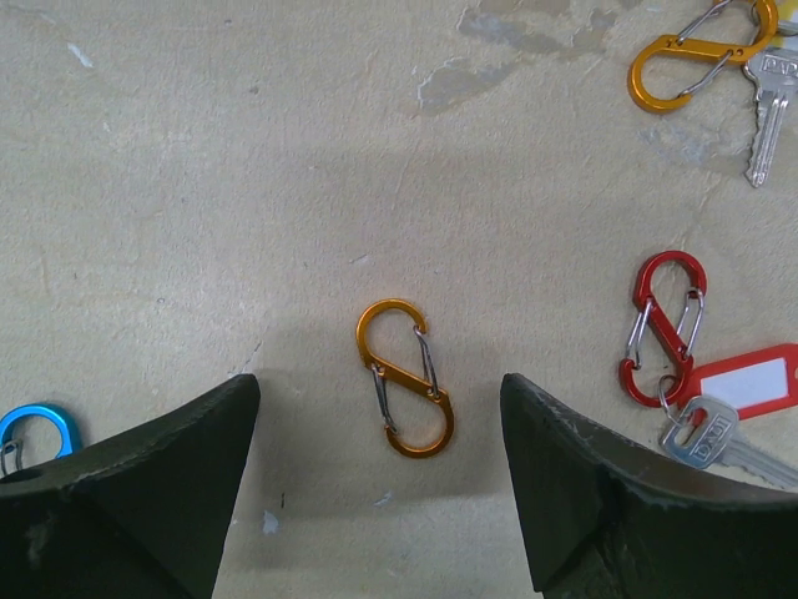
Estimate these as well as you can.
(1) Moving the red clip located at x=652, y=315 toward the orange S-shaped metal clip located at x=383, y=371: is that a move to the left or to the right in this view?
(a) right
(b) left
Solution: b
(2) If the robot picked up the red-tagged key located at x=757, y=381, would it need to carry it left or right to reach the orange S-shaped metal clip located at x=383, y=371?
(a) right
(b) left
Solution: b
